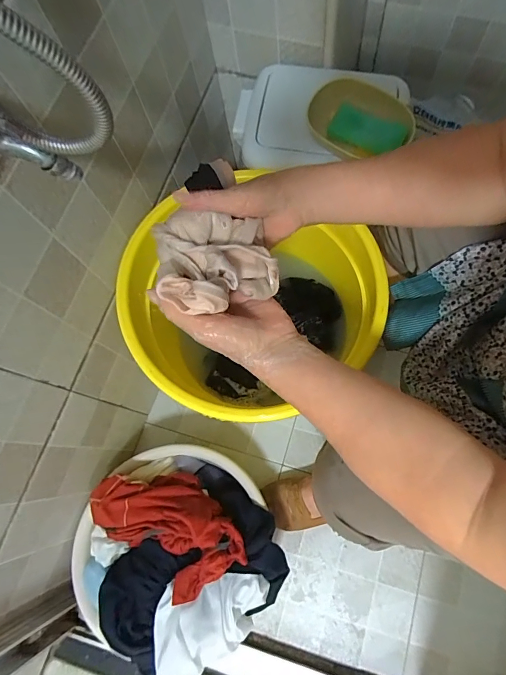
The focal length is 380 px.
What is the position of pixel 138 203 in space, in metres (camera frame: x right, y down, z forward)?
(-0.163, -0.195, 0.590)

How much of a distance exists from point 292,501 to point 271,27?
31.41 inches

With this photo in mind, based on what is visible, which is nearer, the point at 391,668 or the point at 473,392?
the point at 473,392

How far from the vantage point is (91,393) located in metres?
0.596

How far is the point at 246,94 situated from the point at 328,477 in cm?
59.3

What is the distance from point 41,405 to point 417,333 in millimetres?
486

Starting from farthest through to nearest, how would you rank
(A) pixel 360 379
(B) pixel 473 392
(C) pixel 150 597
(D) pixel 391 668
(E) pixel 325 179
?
(D) pixel 391 668 > (C) pixel 150 597 > (B) pixel 473 392 > (E) pixel 325 179 > (A) pixel 360 379

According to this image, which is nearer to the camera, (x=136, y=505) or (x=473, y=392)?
(x=473, y=392)

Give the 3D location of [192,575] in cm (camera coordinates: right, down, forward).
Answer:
(-8.3, 34.9, 55.2)

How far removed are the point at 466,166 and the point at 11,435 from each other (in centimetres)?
56.5

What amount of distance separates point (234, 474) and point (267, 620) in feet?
0.906

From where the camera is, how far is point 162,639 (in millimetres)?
524

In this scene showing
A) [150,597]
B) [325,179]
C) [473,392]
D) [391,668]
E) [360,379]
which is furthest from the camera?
[391,668]

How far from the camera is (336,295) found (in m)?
0.683

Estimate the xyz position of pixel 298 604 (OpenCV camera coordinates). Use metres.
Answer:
(0.089, 0.492, 0.674)

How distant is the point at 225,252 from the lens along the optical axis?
1.108 feet

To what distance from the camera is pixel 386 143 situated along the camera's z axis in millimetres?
572

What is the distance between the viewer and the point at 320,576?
0.686 meters

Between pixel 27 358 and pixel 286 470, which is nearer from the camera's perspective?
pixel 27 358

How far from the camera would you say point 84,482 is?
65.4cm

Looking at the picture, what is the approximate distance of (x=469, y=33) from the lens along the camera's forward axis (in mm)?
849

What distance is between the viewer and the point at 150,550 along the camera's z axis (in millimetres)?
585

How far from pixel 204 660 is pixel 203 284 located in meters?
0.552
